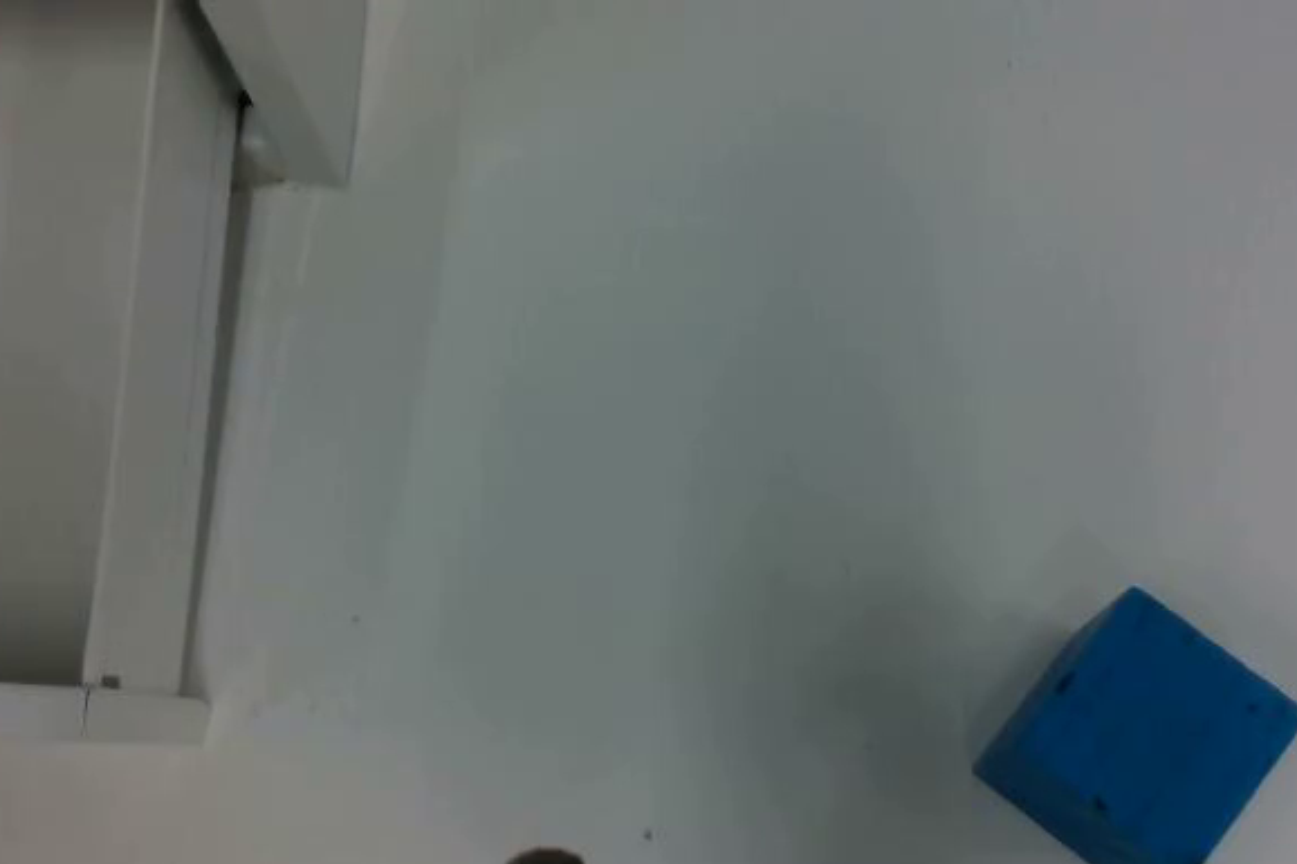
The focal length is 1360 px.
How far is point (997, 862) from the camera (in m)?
0.35
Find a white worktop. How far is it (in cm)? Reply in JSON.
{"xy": [716, 405], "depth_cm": 39.1}
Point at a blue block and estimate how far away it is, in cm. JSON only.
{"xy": [1143, 732], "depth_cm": 30.9}
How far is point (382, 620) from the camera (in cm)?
37.7
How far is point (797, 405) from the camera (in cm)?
39.0
